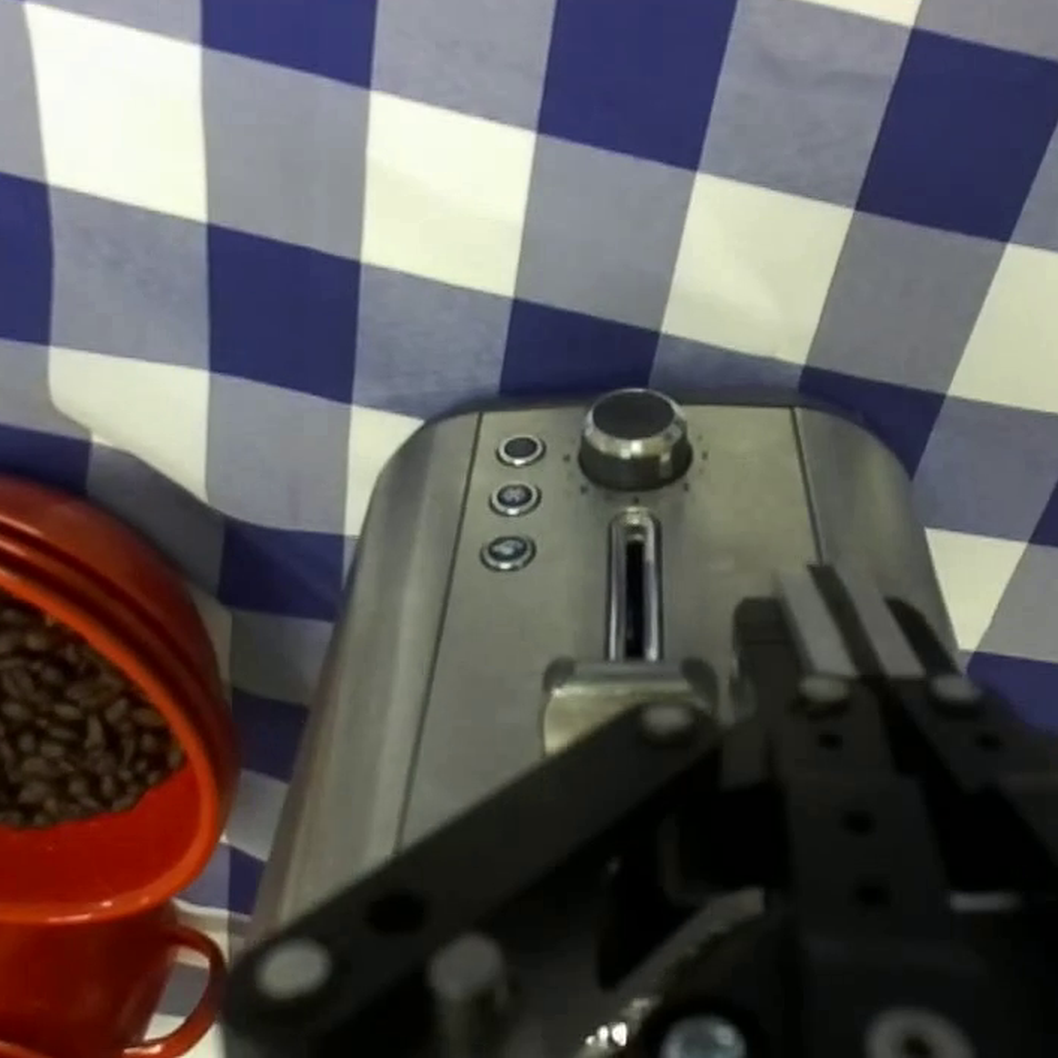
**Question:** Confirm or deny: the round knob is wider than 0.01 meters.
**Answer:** Yes

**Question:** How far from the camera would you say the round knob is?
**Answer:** About 0.244 meters

